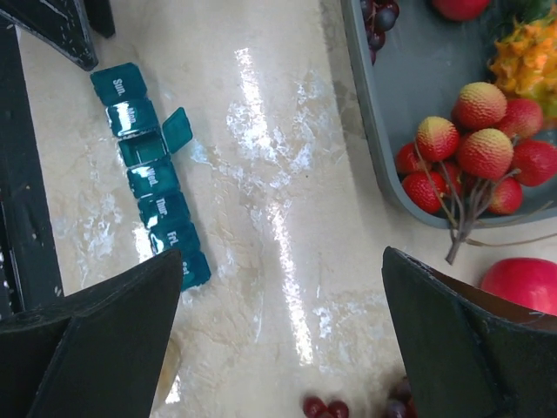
Input: Which way is the grey fruit tray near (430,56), left or right of the gripper jaws?
Output: Right.
Input: gripper has to go right for the red apple near (525,282)? (yes/no)
Output: Yes.
Input: How much farther forward along the approach axis is the grey fruit tray than the fingertips? Report lengths in mm. A rough figure will do.
Output: About 285 mm.
Input: please estimate depth for the red apple near (525,282)
Report lengths in mm. A rough figure will do.
Output: About 300 mm.
